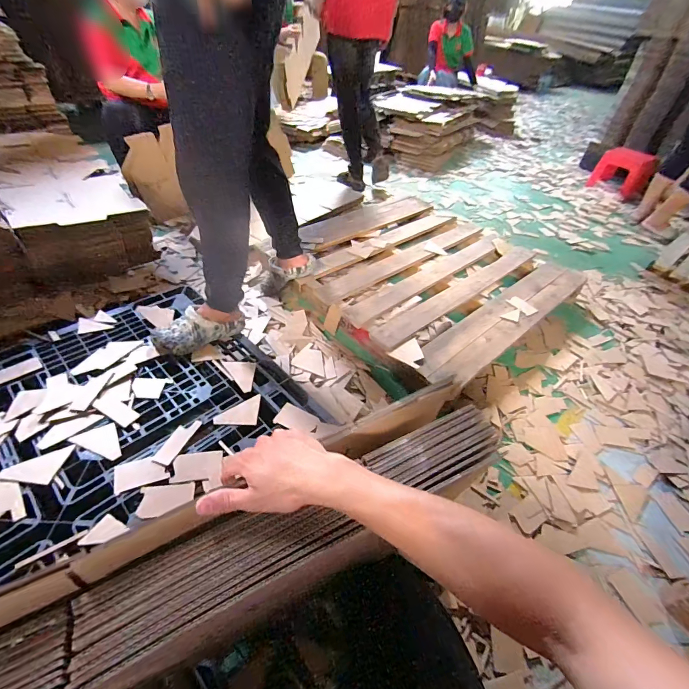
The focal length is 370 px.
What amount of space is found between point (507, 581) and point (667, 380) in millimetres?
1378

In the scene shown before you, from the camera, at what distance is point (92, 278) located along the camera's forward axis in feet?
3.840

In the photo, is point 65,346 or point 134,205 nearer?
point 65,346

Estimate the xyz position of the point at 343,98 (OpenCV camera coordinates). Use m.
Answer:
(-0.007, -1.305, 1.949)

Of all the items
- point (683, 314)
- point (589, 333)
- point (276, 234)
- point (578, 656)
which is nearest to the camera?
point (578, 656)

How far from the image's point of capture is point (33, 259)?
1.059m

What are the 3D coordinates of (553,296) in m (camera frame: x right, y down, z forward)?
(0.787, -0.181, 1.389)

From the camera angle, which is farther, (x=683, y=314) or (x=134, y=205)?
(x=683, y=314)

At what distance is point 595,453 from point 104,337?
1420 mm

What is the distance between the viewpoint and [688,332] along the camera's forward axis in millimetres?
1444

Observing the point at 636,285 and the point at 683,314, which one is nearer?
the point at 683,314

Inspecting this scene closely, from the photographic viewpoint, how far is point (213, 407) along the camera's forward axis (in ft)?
2.933

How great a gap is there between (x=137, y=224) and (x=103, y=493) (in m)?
0.877

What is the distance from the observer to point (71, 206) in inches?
44.79

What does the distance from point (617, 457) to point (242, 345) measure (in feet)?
3.659

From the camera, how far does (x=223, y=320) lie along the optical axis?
1.031m

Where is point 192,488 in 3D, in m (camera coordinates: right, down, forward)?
(-0.310, 0.294, 0.750)

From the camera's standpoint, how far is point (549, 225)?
1973 millimetres

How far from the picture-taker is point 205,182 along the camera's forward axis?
85.3 cm

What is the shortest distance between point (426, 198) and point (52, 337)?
1973 mm

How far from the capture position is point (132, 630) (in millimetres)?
316

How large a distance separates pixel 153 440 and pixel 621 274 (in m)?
2.114

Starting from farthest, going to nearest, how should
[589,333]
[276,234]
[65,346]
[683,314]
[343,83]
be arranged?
[343,83] → [683,314] → [589,333] → [276,234] → [65,346]
